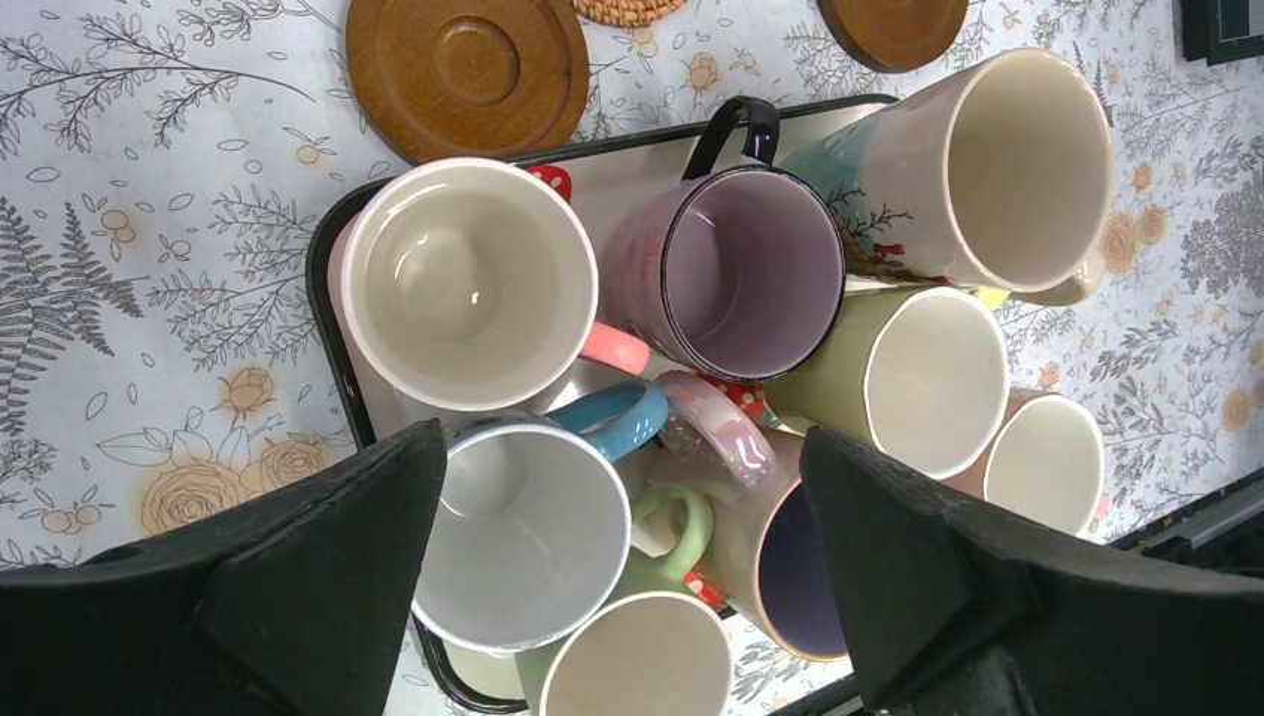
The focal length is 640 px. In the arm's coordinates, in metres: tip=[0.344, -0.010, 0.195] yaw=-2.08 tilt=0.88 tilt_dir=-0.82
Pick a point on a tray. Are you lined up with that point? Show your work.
Tray: at (602, 185)
Where the gripper would land if it went straight down: (498, 384)
Error right in the picture ≈ 0.050 m
Error up in the picture ≈ 0.100 m
Picture right, in the arm's axes = (cos(yaw), sin(yaw)) = (cos(-2.08), sin(-2.08)) = (-0.487, -0.873)
Picture up, in the arm's axes = (-sin(yaw), cos(yaw)) = (0.873, -0.487)
Move = error right · picture right + error up · picture up = 0.050 · (-0.487, -0.873) + 0.100 · (0.873, -0.487) = (0.063, -0.092) m
Target = tip + move = (0.344, -0.010) + (0.063, -0.092) = (0.407, -0.102) m
Distance to move = √(0.063² + (-0.092)²) = 0.112 m
Lined up (within 0.02 m)? 0.112 ≥ 0.02, so no
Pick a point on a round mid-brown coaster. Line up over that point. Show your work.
Round mid-brown coaster: at (467, 67)
Where the gripper would land if it went straight down: (498, 384)
Error right in the picture ≈ -0.017 m
Error up in the picture ≈ 0.149 m
Picture right, in the arm's axes = (cos(yaw), sin(yaw)) = (cos(-2.08), sin(-2.08)) = (-0.487, -0.873)
Picture up, in the arm's axes = (-sin(yaw), cos(yaw)) = (0.873, -0.487)
Move = error right · picture right + error up · picture up = -0.017 · (-0.487, -0.873) + 0.149 · (0.873, -0.487) = (0.138, -0.058) m
Target = tip + move = (0.344, -0.010) + (0.138, -0.058) = (0.482, -0.068) m
Distance to move = √(0.138² + (-0.058)²) = 0.150 m
Lined up already (within 0.02 m)? 0.150 ≥ 0.02, so no
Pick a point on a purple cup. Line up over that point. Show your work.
Purple cup: at (722, 261)
Where the gripper would land if it went straight down: (498, 384)
Error right in the picture ≈ 0.117 m
Error up in the picture ≈ 0.065 m
Picture right, in the arm's axes = (cos(yaw), sin(yaw)) = (cos(-2.08), sin(-2.08)) = (-0.487, -0.873)
Picture up, in the arm's axes = (-sin(yaw), cos(yaw)) = (0.873, -0.487)
Move = error right · picture right + error up · picture up = 0.117 · (-0.487, -0.873) + 0.065 · (0.873, -0.487) = (0.000, -0.134) m
Target = tip + move = (0.344, -0.010) + (0.000, -0.134) = (0.344, -0.144) m
Distance to move = √(0.000² + (-0.134)²) = 0.134 m
Lined up already (within 0.02 m)? 0.134 ≥ 0.02, so no
